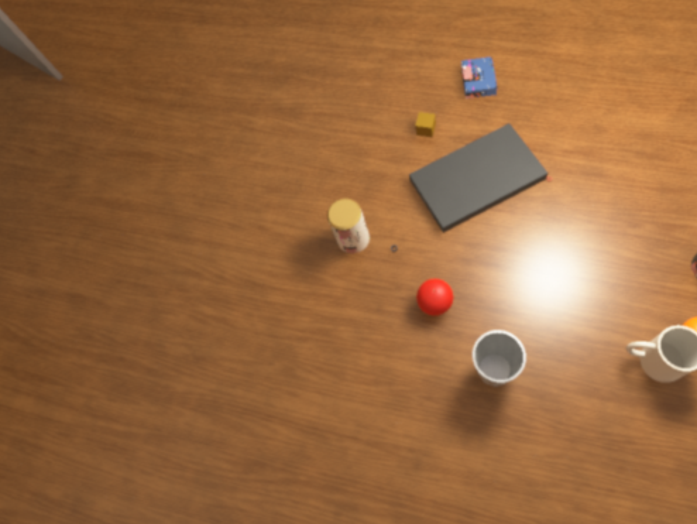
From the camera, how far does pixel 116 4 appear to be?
158.0cm

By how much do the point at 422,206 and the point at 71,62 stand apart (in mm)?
1030

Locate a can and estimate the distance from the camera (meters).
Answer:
[349,225], 1.065 meters

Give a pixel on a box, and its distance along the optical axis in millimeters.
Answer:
(477, 177), 1164 millimeters

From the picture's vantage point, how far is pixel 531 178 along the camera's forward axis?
1142 mm

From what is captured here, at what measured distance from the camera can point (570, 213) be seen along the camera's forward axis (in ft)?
3.702

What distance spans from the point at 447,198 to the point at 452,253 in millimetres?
114

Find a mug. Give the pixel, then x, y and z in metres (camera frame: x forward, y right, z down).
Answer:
[675,349], at (0.996, 0.580, 0.156)

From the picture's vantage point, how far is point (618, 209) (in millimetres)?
1115

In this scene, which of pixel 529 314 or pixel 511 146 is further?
pixel 511 146

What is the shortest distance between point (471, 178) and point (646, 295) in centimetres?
40.0

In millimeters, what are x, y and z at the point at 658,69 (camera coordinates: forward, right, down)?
(1220, 683, -423)

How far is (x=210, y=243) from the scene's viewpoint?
1.242 meters

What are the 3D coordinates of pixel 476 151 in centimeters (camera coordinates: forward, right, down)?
(118.7, 26.9, -23.2)

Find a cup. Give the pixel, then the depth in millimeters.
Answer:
(498, 358), 1043 millimeters

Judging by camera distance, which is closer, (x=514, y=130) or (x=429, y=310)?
(x=429, y=310)

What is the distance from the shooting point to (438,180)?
1.177 m

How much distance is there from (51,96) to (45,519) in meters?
1.002

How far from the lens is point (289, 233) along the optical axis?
3.997 feet

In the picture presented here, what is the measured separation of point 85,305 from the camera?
4.052 feet
